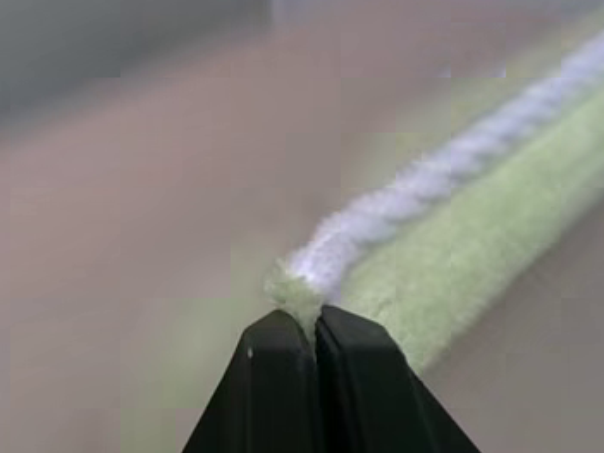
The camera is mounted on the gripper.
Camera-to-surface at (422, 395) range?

Roughly 2.9 inches.

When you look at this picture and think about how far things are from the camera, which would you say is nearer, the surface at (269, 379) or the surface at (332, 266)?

The surface at (269, 379) is closer.

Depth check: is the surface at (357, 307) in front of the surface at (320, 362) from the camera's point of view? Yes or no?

no

